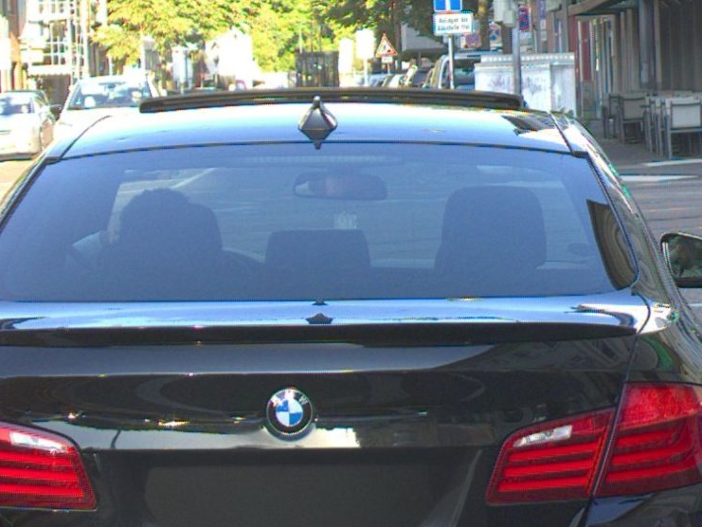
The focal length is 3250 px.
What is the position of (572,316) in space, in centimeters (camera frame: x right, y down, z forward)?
(41, 10, 596)

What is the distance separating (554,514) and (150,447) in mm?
730

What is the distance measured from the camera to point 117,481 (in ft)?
18.6

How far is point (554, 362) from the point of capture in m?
5.74

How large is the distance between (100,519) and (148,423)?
0.19 m

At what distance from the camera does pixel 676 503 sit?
19.4ft

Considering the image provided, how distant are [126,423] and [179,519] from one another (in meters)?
0.27

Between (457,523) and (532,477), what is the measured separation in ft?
0.55

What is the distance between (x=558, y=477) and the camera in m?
5.82

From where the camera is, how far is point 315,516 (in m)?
5.80

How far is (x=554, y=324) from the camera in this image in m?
5.78

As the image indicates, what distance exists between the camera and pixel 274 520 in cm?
586

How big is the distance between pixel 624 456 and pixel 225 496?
72cm

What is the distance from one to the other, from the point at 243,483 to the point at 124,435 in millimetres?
228

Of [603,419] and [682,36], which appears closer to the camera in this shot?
[603,419]

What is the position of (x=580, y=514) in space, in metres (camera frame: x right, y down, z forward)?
(0.41, 0.45, 5.84)

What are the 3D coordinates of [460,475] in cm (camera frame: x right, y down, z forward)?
(20, 37, 578)

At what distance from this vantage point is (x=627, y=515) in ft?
19.1

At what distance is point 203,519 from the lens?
5.85 meters

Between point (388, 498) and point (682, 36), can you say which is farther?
point (682, 36)
